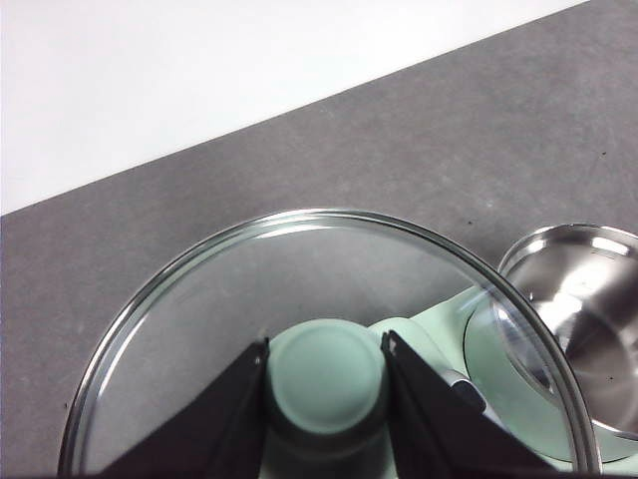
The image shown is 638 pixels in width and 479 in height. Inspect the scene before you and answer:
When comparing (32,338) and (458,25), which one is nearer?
(32,338)

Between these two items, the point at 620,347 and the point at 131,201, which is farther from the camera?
the point at 131,201

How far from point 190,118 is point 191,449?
22.31 inches

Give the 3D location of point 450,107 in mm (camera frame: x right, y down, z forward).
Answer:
(179, -192, 657)

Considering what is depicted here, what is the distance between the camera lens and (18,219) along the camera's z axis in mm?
549

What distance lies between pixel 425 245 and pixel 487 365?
222mm

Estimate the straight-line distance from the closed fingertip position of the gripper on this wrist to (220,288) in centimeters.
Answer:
5.2

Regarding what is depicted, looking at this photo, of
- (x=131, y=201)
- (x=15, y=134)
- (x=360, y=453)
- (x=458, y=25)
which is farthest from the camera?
(x=458, y=25)

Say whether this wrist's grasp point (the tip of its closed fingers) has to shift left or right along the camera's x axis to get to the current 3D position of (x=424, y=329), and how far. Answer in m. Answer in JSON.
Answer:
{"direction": "right", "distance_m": 0.083}

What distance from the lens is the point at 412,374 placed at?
9.6 cm

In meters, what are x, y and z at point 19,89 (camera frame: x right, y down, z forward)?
(-0.308, -0.151, 0.455)

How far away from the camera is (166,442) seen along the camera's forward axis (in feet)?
0.246

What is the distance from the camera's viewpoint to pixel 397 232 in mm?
172

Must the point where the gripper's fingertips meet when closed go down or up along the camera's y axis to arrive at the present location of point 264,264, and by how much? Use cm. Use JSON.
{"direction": "up", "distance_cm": 2.1}

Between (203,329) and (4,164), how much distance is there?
489 mm

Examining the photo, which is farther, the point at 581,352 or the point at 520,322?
the point at 581,352

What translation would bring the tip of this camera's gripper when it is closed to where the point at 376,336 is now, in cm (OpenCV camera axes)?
(1.1, -0.6, -1.3)

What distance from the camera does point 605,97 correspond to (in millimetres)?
664

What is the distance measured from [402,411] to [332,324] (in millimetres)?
25

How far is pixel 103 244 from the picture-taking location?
0.523m

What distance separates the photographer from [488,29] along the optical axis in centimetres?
75.7

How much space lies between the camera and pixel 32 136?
497mm

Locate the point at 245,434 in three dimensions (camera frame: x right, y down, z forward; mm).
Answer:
(-16, 40, 93)

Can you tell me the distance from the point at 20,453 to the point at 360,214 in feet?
1.325

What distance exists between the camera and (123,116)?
534 mm

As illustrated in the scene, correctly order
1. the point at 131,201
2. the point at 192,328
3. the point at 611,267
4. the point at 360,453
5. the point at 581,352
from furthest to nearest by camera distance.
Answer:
the point at 131,201 > the point at 581,352 > the point at 611,267 > the point at 192,328 > the point at 360,453

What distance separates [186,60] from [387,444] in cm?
52.1
